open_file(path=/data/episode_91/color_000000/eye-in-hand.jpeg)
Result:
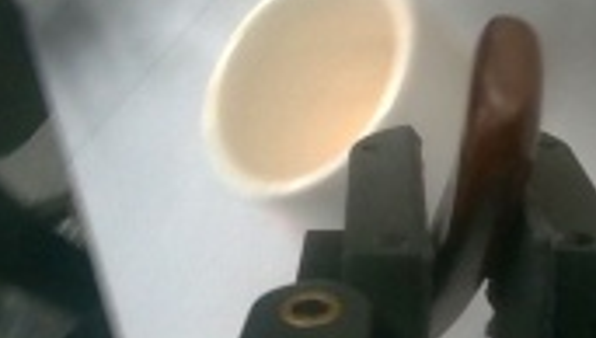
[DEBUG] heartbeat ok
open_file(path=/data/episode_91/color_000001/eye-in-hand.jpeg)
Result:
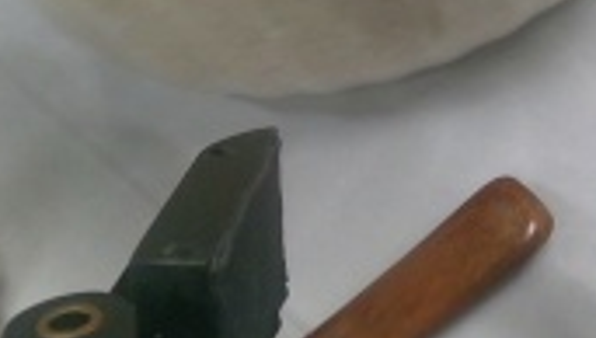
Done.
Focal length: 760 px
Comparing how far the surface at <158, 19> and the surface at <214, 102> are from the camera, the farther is the surface at <214, 102>.
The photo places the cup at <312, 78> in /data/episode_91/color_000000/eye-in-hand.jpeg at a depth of 21.0 cm.
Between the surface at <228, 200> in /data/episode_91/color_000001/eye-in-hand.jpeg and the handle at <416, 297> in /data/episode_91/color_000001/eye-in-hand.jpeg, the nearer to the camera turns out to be the surface at <228, 200> in /data/episode_91/color_000001/eye-in-hand.jpeg.
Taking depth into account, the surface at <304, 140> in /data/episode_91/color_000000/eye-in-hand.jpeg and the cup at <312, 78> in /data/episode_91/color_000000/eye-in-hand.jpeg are 1.8 cm apart.
